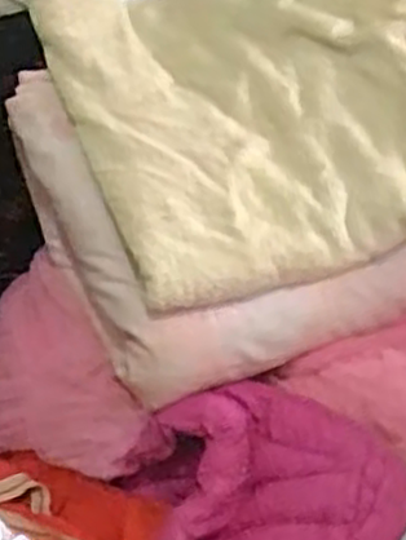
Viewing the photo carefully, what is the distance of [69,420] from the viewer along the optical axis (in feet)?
2.606

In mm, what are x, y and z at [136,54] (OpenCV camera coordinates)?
(-58, -184, 829)

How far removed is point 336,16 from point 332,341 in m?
0.284

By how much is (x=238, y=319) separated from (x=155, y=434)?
0.115 meters

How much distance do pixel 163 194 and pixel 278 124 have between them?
13.2 cm

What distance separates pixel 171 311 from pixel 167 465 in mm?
131

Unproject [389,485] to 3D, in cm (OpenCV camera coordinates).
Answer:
(14.1, 16.3, 71.6)

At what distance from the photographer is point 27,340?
81.3 centimetres

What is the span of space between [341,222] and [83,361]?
9.47 inches

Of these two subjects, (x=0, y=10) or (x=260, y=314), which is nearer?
(x=260, y=314)

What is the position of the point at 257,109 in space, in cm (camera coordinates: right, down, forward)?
(4.6, -13.6, 82.6)

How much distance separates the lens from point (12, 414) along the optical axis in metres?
0.805

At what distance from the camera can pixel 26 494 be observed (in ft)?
2.636

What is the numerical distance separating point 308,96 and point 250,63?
5.8 cm

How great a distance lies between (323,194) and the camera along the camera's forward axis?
2.607 ft

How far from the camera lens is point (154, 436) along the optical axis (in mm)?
764

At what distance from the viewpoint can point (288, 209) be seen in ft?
2.567

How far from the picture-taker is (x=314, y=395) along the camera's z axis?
2.519 ft

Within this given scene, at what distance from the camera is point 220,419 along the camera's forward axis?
0.753 meters

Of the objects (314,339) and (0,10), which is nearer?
(314,339)

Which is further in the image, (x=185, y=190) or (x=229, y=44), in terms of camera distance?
(x=229, y=44)
